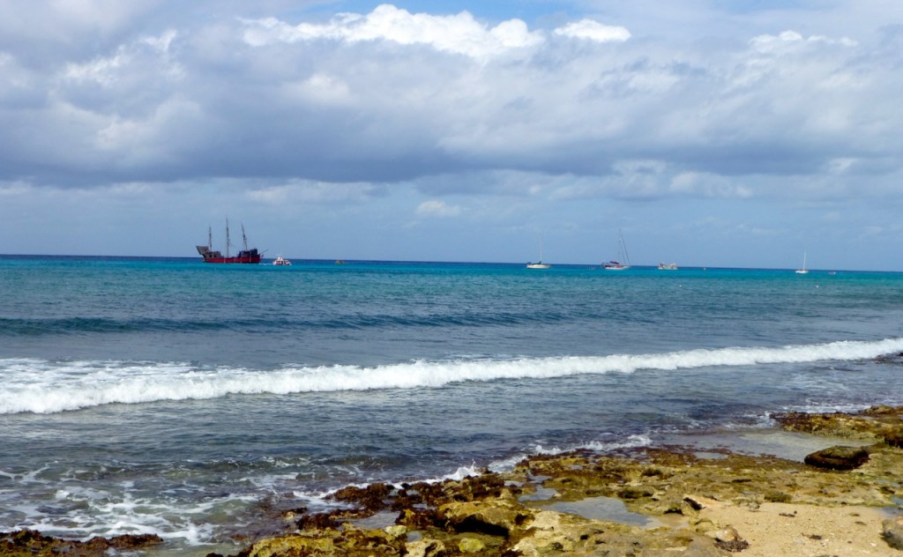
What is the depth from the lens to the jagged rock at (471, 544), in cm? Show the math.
Opposite edges: (457, 544), (485, 546)
Real size parallel to the image plane ≈ 35.3 cm
Size in the image = √((485 - 457)² + (546 - 544)²) = 28 px
Focal length ≈ 710 px
Distance = focal length · real size / size in the image = 710 · 35.3 / 28 = 895.1 cm
